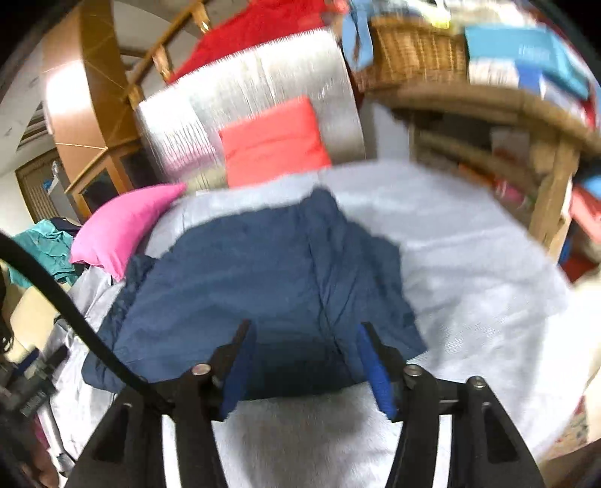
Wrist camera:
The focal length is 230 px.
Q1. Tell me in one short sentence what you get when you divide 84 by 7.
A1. Dividing 84 by 7 gives 12.

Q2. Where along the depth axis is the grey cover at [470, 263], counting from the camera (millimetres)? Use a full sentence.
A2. Relative to the camera, the grey cover at [470, 263] sits at a depth of 260 mm.

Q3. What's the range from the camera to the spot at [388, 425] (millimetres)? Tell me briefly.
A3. The spot at [388, 425] is at a depth of 150 mm.

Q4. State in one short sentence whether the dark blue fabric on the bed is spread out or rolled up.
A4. The dark blue fabric is spread out across the bed.

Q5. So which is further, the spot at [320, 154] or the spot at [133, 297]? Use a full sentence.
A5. Between the spot at [320, 154] and the spot at [133, 297], the object deeper in the scene is the spot at [320, 154].

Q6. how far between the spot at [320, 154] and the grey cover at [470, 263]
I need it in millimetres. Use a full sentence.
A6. In the real scene, the spot at [320, 154] and the grey cover at [470, 263] are separated by 668 mm, point to point.

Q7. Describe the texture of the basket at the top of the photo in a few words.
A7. woven wicker

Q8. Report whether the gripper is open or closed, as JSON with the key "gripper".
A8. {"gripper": "open"}

